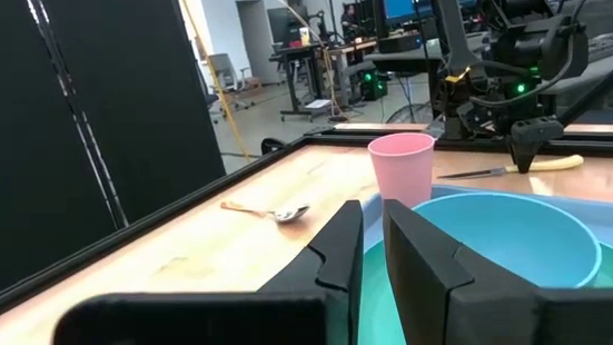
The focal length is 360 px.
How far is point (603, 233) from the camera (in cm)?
39.1
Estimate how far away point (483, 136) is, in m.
0.703
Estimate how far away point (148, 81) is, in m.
2.385
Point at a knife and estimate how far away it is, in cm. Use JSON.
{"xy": [565, 163], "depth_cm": 55.9}
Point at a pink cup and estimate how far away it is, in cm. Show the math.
Pixel: (412, 170)
Edge pixels: (373, 167), (431, 171)
Size in pixels = √((431 - 373)² + (171 - 167)²) = 58 px
Real size ≈ 7.1 cm
Depth = focal length · real size / size in pixels = 360 · 7.1 / 58 = 44.1 cm
